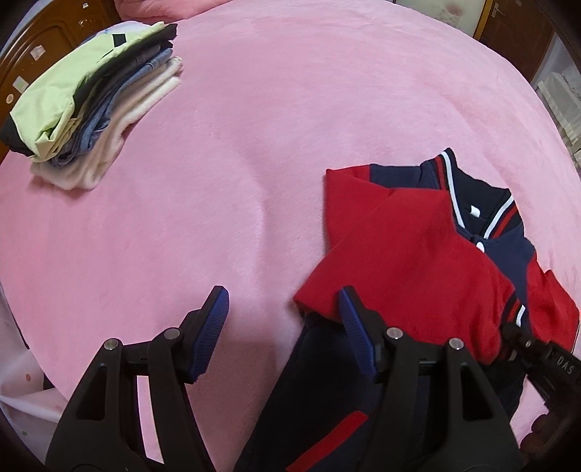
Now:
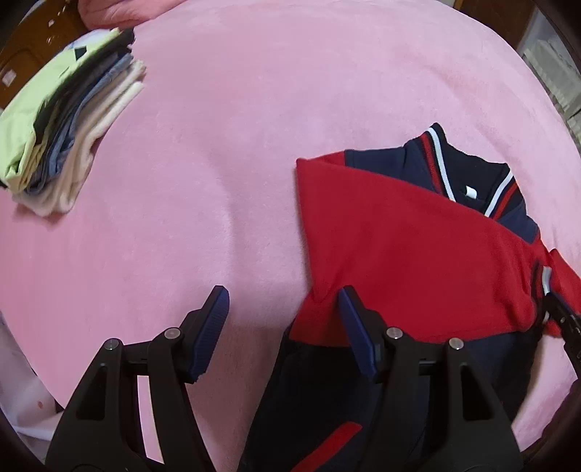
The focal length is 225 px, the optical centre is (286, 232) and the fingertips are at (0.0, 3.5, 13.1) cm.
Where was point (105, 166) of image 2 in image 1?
[137, 151]
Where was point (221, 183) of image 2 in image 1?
[256, 180]
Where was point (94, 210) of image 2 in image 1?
[121, 190]
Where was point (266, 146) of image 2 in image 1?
[301, 152]
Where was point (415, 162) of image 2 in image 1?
[429, 180]
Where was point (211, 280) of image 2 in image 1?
[240, 266]
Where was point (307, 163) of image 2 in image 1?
[335, 174]
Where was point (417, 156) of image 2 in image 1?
[430, 175]
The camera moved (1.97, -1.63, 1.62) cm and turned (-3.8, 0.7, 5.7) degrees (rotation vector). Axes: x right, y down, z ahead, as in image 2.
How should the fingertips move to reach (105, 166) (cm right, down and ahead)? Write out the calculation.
Match in image 1: (137, 151)
Lens distortion: too large to triangulate
Depth by eye ≈ 18.7 cm
Right of the camera ≈ -20.9 cm
Down from the camera ≈ -7.5 cm
From the fingertips = (right, down, depth) − fingertips = (-20.9, -7.5, 18.7) − (0.0, 3.5, 13.1) = (-20.9, -11.0, 5.6) cm
Between the fingers? no
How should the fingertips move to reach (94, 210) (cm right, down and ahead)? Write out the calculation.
Match in image 1: (121, 190)
Lens distortion: too large to triangulate
Depth by eye ≈ 17.2 cm
Right of the camera ≈ -20.5 cm
Down from the camera ≈ -2.3 cm
From the fingertips = (right, down, depth) − fingertips = (-20.5, -2.3, 17.2) − (0.0, 3.5, 13.1) = (-20.5, -5.8, 4.1) cm
Between the fingers? no
